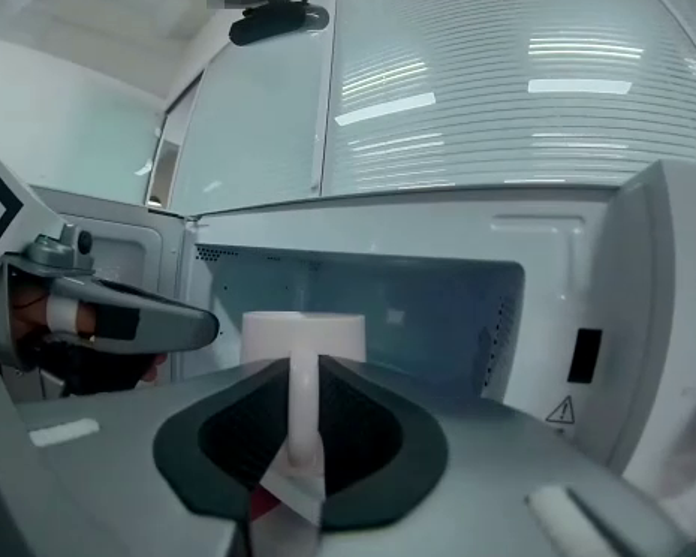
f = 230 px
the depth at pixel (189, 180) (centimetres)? 109.0 cm
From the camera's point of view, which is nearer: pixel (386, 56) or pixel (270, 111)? pixel (386, 56)
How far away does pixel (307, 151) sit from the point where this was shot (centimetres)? 62.2 cm
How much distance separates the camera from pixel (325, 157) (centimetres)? 57.2 cm
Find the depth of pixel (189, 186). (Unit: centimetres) 108.0 cm
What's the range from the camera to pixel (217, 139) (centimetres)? 93.6 cm
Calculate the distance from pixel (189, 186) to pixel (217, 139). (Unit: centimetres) 35.8 cm
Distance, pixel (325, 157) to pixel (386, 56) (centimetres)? 37.1 cm
